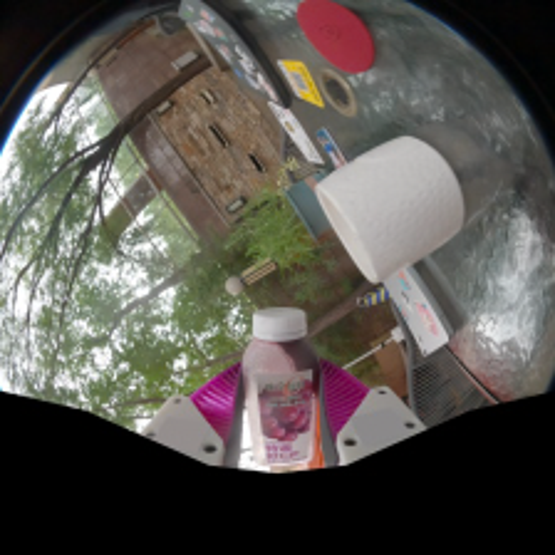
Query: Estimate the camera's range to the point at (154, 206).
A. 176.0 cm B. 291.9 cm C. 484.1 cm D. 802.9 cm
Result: B
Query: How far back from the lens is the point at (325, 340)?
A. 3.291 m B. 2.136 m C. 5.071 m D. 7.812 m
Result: A
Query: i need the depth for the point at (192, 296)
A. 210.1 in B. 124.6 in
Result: B
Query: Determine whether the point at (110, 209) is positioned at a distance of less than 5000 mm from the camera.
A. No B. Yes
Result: B
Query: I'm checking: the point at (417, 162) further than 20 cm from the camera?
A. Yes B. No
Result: B
